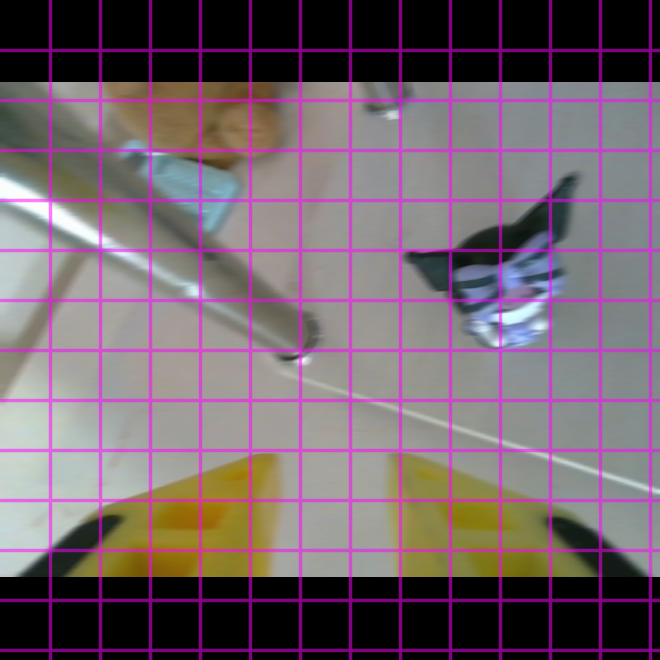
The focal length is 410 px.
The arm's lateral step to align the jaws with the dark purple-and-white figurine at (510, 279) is 0.054 m right.
